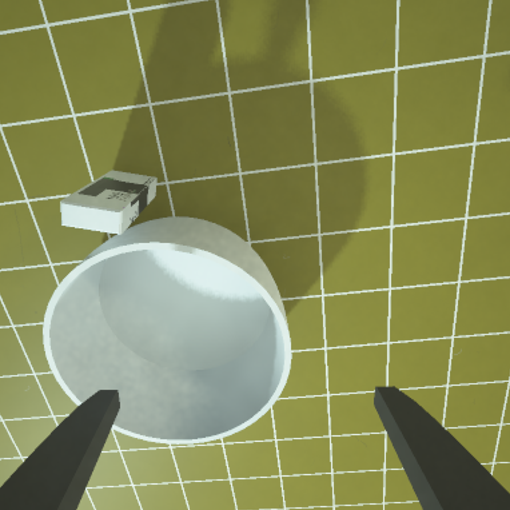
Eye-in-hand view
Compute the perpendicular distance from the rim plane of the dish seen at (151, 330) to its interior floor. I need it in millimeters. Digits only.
50
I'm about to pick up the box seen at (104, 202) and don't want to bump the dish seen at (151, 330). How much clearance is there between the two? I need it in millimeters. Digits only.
7
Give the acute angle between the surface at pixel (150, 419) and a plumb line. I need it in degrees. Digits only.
1
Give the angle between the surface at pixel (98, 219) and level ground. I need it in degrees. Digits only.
0
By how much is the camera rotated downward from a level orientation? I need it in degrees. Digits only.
66
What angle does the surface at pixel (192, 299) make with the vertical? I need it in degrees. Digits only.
90
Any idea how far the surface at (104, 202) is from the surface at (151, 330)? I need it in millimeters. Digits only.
112
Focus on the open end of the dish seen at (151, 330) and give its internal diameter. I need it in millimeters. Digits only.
116
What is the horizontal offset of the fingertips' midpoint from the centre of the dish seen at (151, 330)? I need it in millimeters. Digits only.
40
